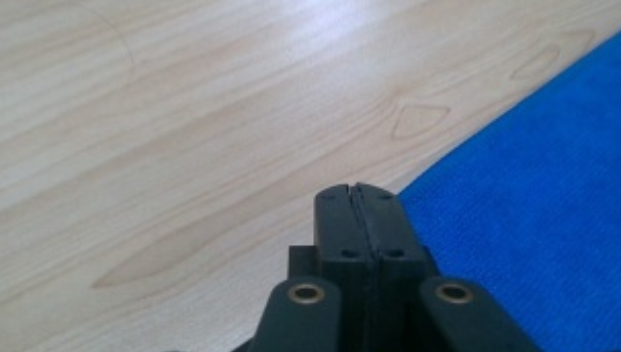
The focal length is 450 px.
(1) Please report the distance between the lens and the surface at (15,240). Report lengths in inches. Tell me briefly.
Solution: The estimated depth of the surface at (15,240) from the camera is 6.1 in.
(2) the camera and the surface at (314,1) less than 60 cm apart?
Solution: Yes
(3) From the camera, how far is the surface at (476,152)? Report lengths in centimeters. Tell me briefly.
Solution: From the lens, the surface at (476,152) is about 18.2 cm away.
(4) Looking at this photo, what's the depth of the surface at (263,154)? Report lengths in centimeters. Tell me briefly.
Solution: From where the picture was taken, the surface at (263,154) is about 18.0 cm away.
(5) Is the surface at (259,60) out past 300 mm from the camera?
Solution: No
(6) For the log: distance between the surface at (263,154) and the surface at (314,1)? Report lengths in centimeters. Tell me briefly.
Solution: From the surface at (263,154) to the surface at (314,1) it is 10.2 cm.
